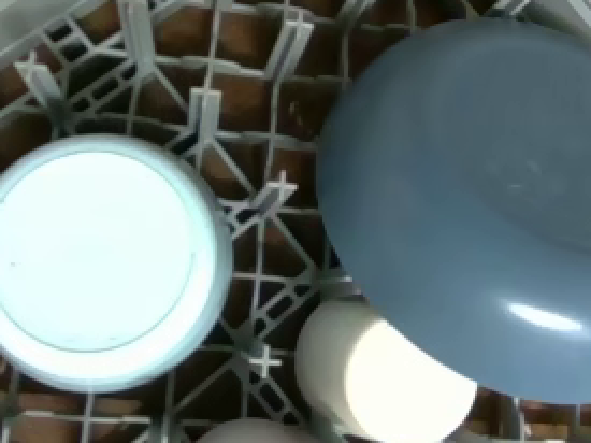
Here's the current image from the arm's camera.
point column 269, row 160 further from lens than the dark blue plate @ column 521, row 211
yes

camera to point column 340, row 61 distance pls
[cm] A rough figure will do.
approx. 40 cm

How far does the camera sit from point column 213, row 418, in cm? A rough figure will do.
approx. 37 cm

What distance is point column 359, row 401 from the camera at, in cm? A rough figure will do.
approx. 29 cm

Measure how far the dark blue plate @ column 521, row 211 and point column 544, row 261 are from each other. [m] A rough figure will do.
approx. 0.02 m

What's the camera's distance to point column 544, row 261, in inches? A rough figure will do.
approx. 11 in

